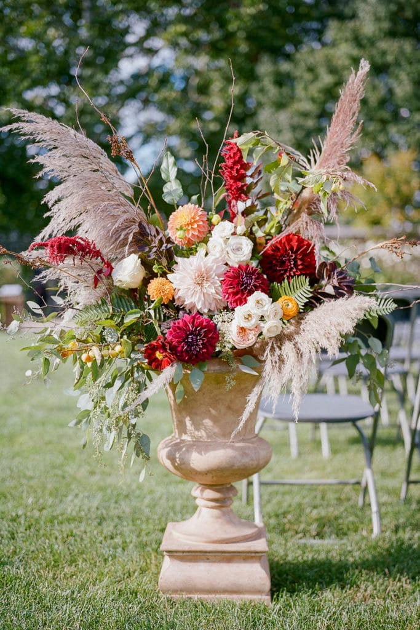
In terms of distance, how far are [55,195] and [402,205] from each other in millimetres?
17719

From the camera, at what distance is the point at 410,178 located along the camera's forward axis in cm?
1748

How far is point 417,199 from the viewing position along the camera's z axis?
19156 mm

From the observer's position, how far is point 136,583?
7.60 feet

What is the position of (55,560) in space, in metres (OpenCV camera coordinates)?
(-0.66, 1.04, 2.53)

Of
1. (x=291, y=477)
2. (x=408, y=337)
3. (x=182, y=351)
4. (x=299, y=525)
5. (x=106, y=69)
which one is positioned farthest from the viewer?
(x=106, y=69)

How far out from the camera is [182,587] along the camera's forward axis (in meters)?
2.17

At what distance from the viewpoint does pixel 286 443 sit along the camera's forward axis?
15.9 feet

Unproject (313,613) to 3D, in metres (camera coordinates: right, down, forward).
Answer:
(0.37, 1.07, 2.13)

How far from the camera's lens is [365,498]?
3.56m

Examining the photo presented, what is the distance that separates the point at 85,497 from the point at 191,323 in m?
1.89

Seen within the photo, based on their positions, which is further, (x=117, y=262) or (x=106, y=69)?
(x=106, y=69)

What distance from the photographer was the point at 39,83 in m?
15.0

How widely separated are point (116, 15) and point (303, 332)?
16.2 metres

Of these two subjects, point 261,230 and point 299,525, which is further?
point 299,525

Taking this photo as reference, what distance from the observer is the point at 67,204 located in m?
2.07

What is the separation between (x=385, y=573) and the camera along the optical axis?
2529 mm

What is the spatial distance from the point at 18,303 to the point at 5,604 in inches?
491

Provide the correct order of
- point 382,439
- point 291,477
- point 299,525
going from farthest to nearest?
1. point 382,439
2. point 291,477
3. point 299,525

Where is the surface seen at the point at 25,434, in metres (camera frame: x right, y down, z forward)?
(-1.46, 0.95, 4.71)

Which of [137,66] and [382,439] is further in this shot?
[137,66]

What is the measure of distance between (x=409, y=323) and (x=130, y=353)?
434 centimetres

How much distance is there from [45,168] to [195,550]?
1474 mm
